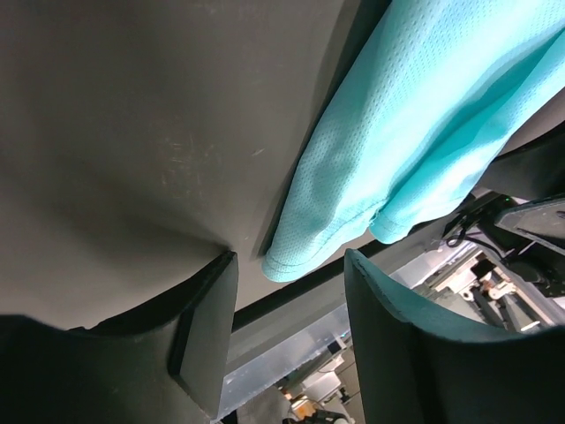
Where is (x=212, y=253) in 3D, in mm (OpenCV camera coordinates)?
(-30, 16, 136)

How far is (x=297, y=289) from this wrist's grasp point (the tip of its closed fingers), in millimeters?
128

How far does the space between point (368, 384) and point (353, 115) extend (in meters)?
0.079

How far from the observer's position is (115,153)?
0.074m

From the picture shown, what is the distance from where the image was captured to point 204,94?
0.249ft

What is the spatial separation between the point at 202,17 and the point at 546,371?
0.072m

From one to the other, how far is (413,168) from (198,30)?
14.8 cm

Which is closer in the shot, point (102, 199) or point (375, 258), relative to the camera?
point (102, 199)

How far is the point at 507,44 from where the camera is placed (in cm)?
12.7

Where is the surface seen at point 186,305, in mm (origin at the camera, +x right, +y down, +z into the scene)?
(-25, 23, 86)

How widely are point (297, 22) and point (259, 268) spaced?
0.127 metres

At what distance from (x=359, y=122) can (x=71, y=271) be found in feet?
0.303

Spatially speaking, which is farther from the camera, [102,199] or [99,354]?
[102,199]

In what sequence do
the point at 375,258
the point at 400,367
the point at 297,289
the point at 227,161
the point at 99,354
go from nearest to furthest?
the point at 99,354
the point at 400,367
the point at 227,161
the point at 297,289
the point at 375,258

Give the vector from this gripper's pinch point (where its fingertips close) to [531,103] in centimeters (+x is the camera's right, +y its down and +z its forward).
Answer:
(10.7, -6.7, 0.1)

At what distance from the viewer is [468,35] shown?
10.4 centimetres

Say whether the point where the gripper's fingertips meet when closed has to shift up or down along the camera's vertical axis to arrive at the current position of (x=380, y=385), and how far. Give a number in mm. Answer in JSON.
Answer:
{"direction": "down", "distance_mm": 24}

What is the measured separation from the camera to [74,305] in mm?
109

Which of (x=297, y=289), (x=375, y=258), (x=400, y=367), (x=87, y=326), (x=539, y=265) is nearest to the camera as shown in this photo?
(x=400, y=367)

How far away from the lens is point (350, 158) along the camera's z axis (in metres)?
0.111

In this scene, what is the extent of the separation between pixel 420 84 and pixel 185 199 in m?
0.084

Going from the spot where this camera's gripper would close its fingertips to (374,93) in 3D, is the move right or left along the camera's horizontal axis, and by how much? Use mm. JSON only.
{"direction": "right", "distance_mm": 23}

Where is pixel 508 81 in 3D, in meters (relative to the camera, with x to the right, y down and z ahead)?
(0.098, -0.058, 0.150)

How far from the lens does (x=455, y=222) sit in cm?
45.2

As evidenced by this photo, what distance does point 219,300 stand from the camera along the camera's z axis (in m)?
0.112

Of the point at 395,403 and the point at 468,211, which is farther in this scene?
the point at 468,211

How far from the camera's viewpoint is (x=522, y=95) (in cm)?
14.7
